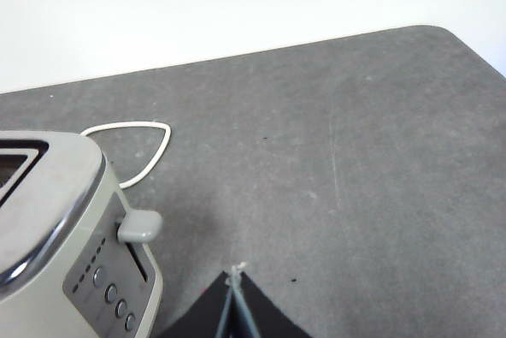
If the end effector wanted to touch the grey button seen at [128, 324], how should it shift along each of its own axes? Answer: 0.085 m left, 0.123 m down, 0.130 m forward.
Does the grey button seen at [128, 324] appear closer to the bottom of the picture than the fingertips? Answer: Yes.
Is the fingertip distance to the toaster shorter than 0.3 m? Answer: Yes.
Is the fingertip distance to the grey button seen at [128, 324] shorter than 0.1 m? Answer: No.
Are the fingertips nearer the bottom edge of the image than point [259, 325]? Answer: No.
